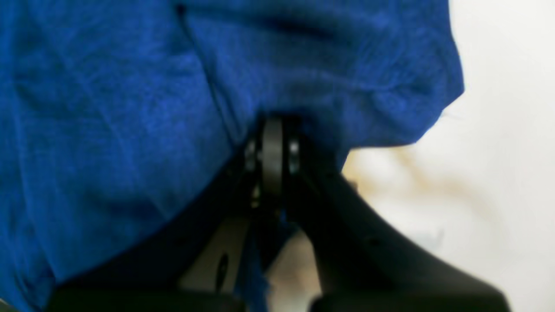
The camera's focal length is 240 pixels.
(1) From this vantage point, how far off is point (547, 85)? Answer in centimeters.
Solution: 9.9 centimeters, roughly.
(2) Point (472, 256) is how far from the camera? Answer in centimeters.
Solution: 13.6 centimeters or so.
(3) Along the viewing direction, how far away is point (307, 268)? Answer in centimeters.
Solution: It's roughly 13.4 centimeters from the lens.
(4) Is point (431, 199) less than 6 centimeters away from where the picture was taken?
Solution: nope
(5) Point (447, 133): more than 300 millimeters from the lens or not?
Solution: nope
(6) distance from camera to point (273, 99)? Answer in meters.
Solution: Depth: 0.104 meters.
